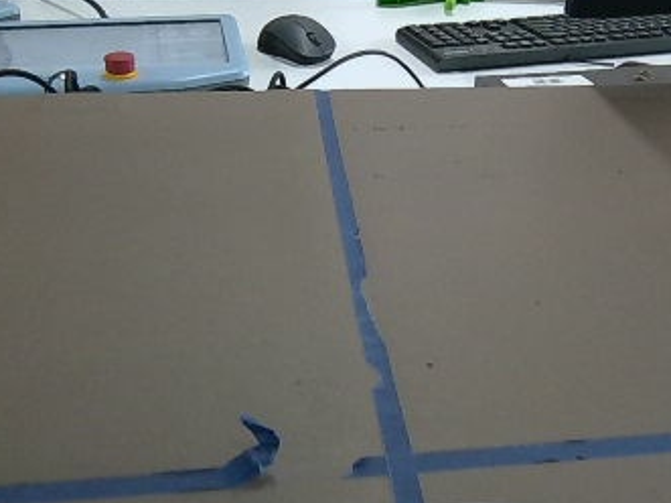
> Which sits closer to the camera, the point at (641, 400) or the point at (442, 187), in this frame?
The point at (641, 400) is the nearer one.
> I want to know how far the point at (163, 33) is from the camera. Give it in inches.
I'd say 41.5 in.
> Report the depth value at the point at (369, 1). Give it in inches.
The point at (369, 1) sits about 52.1 in away.
> Under 20 in from the camera, the point at (126, 376)?
yes
> Depth of the point at (41, 402) from the viewer in inches?
I'd estimate 14.5 in.
> What's the z-distance of the point at (193, 455) from the camera in inches?
13.5 in, roughly.
